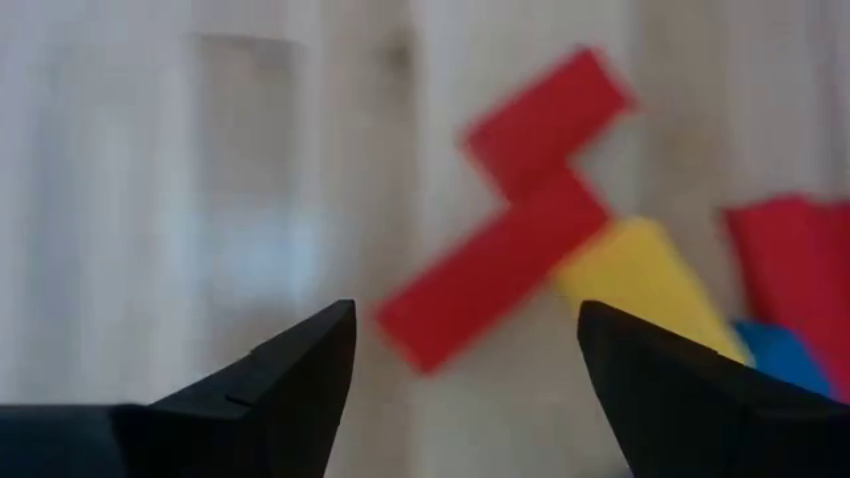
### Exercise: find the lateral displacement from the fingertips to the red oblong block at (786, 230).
Probably 12.8 cm right.

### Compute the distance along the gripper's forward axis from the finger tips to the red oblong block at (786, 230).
I'd say 6.0 cm.

